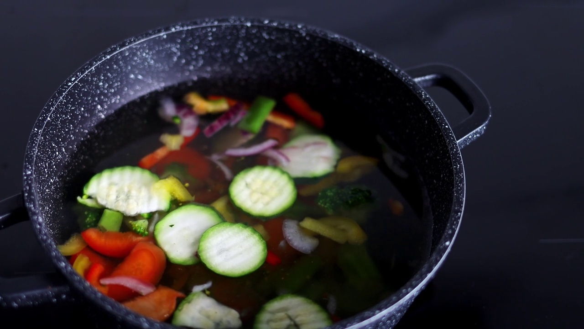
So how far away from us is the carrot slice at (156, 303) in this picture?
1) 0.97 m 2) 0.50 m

2

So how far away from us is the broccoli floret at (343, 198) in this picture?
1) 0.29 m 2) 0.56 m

2

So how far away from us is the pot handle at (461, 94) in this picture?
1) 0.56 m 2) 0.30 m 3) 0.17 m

1

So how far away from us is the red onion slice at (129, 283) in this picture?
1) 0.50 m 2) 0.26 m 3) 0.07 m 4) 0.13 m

1

